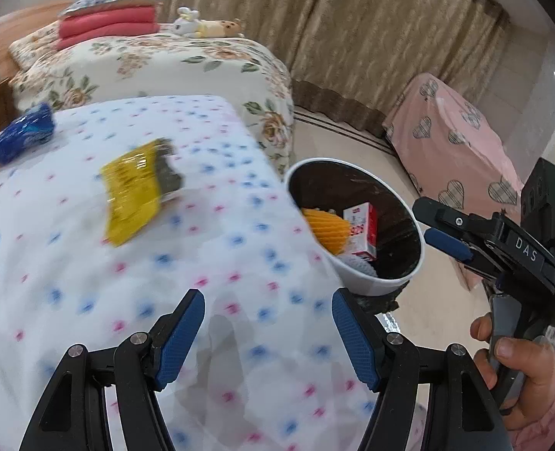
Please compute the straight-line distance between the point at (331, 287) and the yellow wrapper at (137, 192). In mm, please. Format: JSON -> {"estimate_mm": 144}
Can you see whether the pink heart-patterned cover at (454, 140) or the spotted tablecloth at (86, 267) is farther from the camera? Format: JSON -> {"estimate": "pink heart-patterned cover"}
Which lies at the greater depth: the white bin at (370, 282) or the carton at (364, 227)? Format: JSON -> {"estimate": "carton"}
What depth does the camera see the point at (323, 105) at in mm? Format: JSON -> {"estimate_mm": 1821}
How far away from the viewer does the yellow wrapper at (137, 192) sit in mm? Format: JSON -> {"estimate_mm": 122}
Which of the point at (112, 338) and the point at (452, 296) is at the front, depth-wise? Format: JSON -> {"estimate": "point at (112, 338)"}
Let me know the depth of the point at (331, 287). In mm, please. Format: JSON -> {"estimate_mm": 165}
